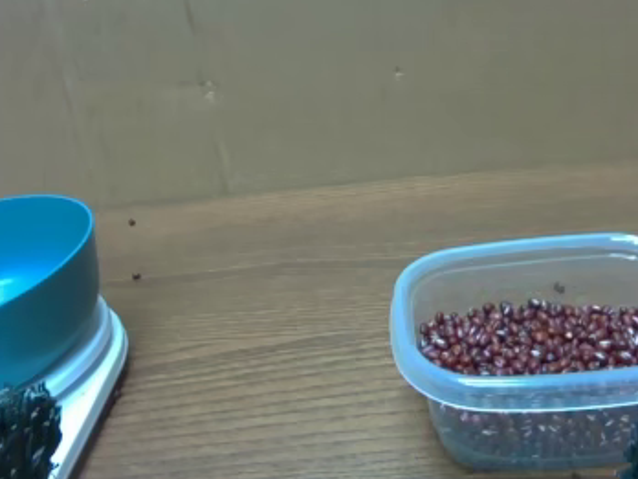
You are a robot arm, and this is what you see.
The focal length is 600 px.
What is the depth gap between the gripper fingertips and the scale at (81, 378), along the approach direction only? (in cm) Approx. 20.7 cm.
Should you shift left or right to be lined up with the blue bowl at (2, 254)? Left.
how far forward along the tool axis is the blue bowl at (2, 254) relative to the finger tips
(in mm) Approx. 295 mm.
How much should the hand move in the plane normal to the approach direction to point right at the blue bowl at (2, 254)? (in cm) Left: 25.0 cm, down: 13.7 cm.
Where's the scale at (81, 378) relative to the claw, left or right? Left.
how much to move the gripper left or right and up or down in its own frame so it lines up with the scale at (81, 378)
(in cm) Left: 16.3 cm, down: 17.2 cm.
